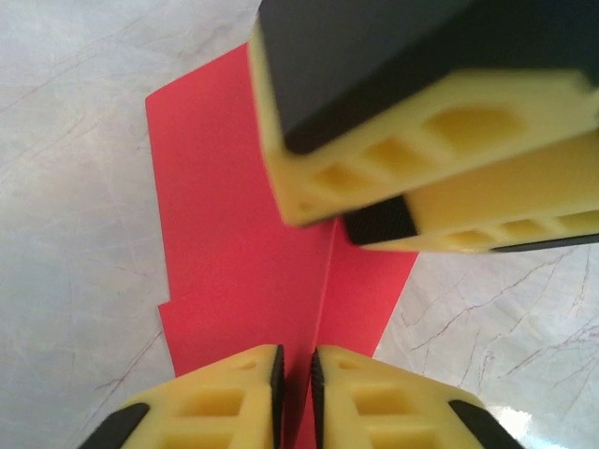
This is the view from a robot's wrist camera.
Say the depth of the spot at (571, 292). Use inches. Roughly 5.6 inches from the viewpoint.
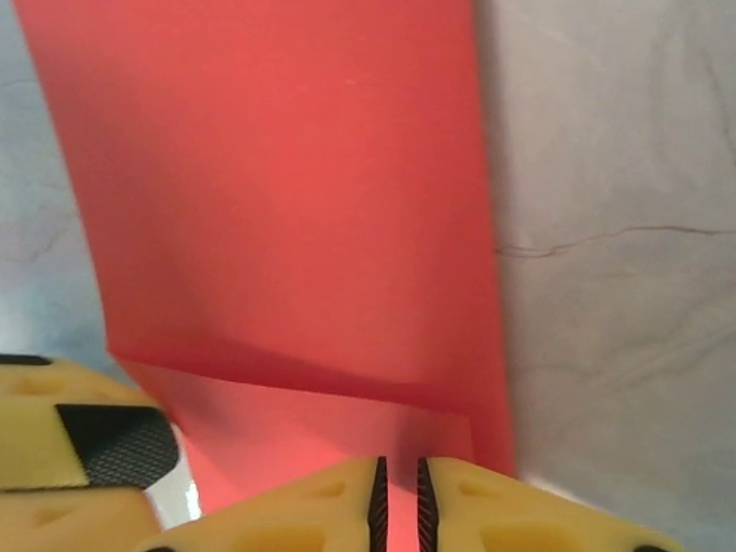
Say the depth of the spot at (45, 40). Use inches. Roughly 5.1 inches from the viewpoint.
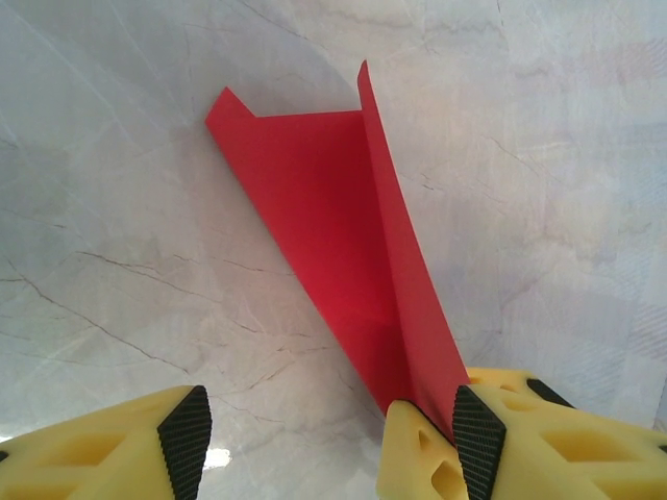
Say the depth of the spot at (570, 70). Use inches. Roughly 11.3 inches from the viewpoint.
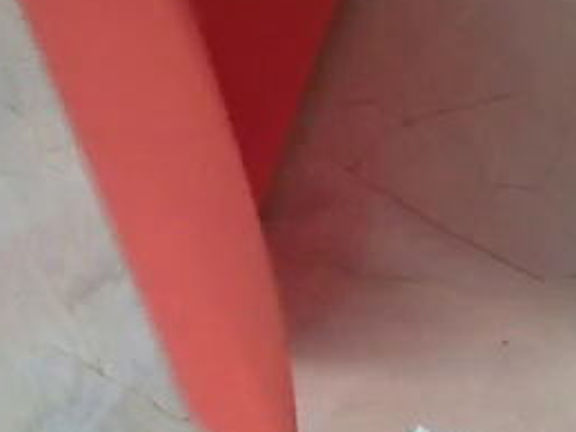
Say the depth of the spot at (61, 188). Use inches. Roughly 7.4 inches from the viewpoint.
